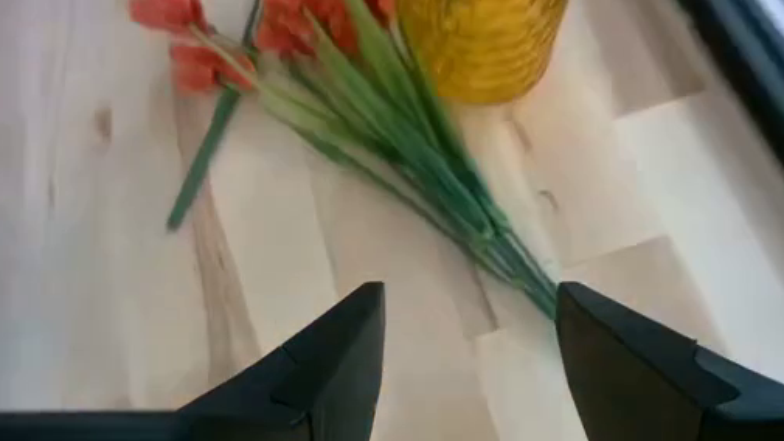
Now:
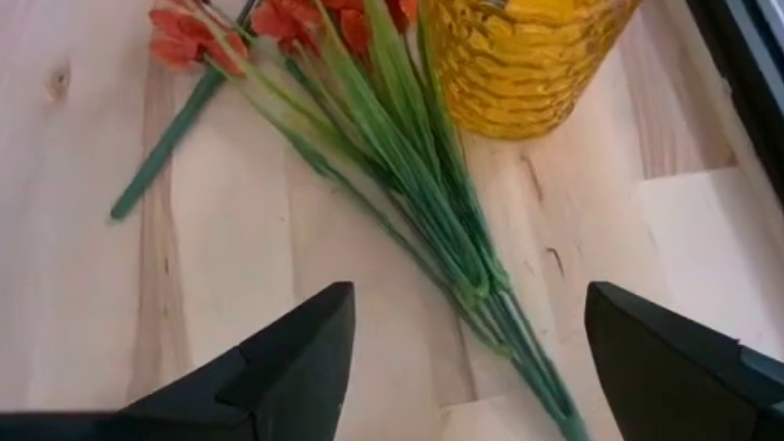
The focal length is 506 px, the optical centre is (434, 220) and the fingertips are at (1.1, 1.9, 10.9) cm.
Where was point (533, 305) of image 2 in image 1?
[534, 240]
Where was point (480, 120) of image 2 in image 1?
[465, 91]
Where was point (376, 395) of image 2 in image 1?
[413, 341]
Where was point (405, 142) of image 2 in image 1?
[404, 121]
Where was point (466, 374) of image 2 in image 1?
[486, 309]
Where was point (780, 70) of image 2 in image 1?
[736, 7]
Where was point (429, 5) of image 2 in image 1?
out of view
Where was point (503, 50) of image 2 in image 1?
[468, 26]
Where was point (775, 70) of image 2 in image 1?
[731, 7]
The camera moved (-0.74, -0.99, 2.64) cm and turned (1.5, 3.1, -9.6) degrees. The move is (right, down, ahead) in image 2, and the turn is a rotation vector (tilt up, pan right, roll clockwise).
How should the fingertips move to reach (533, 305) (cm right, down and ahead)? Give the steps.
Same point in image 1: (534, 240)
Lens distortion: small
Corrected for the turn = (534, 240) rotated by (-1.5, -3.1, 9.6) degrees = (500, 267)
Shift in y = 267 − 305 = -38 px
Pixels from centre = 267 − 220 = 47 px
Depth = (focal length × move down − pixels from centre × move ahead) / shift = (506 × (-0.99) − 47 × 2.64) / (-38) = (-500.94 − 124.08) / (-38) = -625.02 / (-38) = 16.4 cm
Right of the camera = (x − centre x) × depth / focal length = (533 − 434) × 16.4 / 506 = 3.2 cm
Down from the camera = (y − centre y) × depth / focal length = (305 − 220) × 16.4 / 506 = 2.8 cm
Offset = (right, down, depth) − fingertips = (3.2, 2.8, 16.4) − (1.1, 1.9, 10.9) = (2.1, 0.9, 5.5) cm
Is that point where the fingertips would close? no
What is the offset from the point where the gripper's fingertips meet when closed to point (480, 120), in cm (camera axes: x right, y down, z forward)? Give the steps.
Same point in image 1: (465, 91)
Lens distortion: small
Corrected for the turn = (465, 91) rotated by (-1.5, -3.1, 9.6) degrees = (457, 110)
Shift in x = 457 − 480 = -23 px
Pixels from centre = 457 − 434 = 23 px
Depth = (focal length × move right − pixels from centre × move ahead) / shift = (506 × (-0.74) − 23 × 2.64) / (-23) = (-374.44 − 60.72) / (-23) = -435.16 / (-23) = 18.9 cm
Right of the camera = (x − centre x) × depth / focal length = (480 − 434) × 18.9 / 506 = 1.7 cm
Down from the camera = (y − centre y) × depth / focal length = (120 − 220) × 18.9 / 506 = -3.7 cm
Offset = (right, down, depth) − fingertips = (1.7, -3.7, 18.9) − (1.1, 1.9, 10.9) = (0.6, -5.6, 8.0) cm
Is that point where the fingertips would close? no
